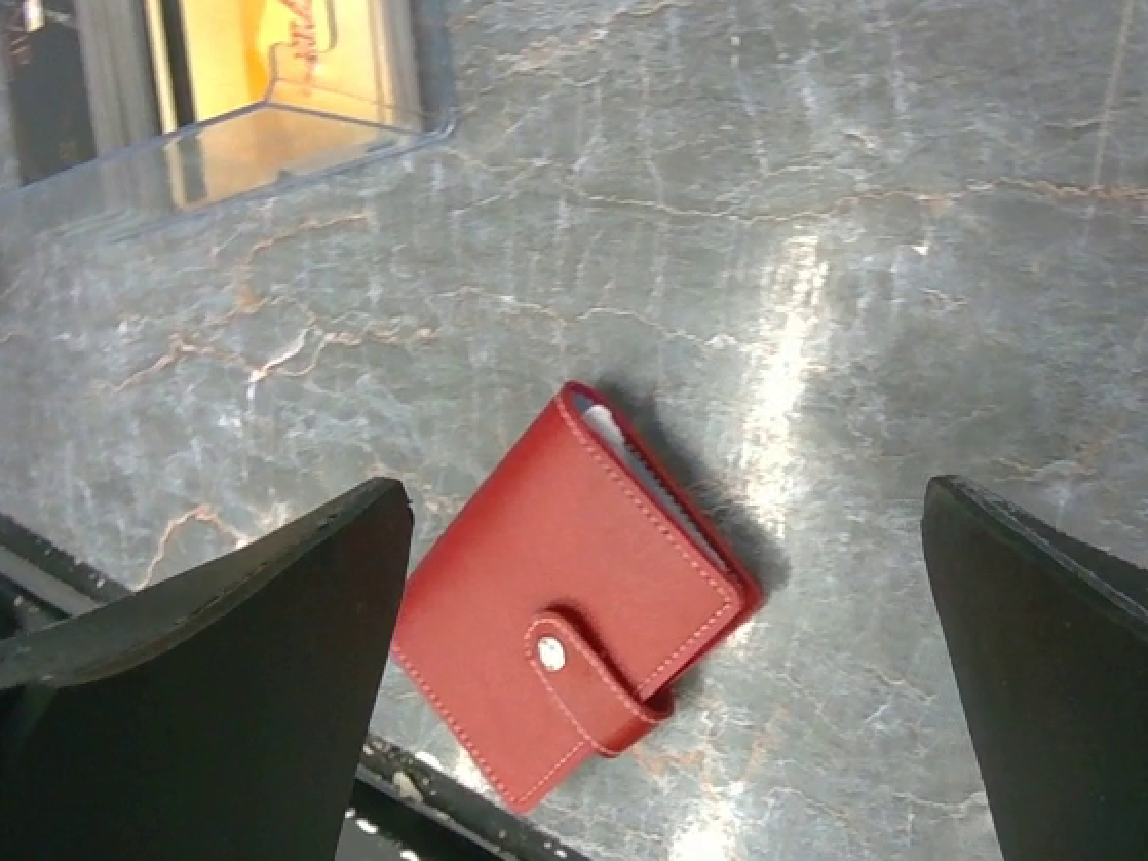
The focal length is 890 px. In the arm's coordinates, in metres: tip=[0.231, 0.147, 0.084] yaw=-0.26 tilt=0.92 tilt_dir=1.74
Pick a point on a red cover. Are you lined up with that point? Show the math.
Red cover: at (578, 586)
Where the gripper would land if it went straight down: (821, 441)
Gap right in the image ≈ -0.061 m
Gap up in the image ≈ -0.040 m
Image right, in the arm's axes = (cos(yaw), sin(yaw)) = (cos(-0.26), sin(-0.26)) = (0.966, -0.257)
Image up, in the arm's axes = (-sin(yaw), cos(yaw)) = (0.257, 0.966)
Move = gap right * image right + gap up * image up = -0.061 * (0.966, -0.257) + (-0.040) * (0.257, 0.966) = (-0.069, -0.023) m
Target = tip + move = (0.231, 0.147) + (-0.069, -0.023) = (0.162, 0.124) m
Length of the move = sqrt((-0.069)^2 + (-0.023)^2) = 0.073 m
Lined up (within 0.02 m)? 0.073 >= 0.02, so no
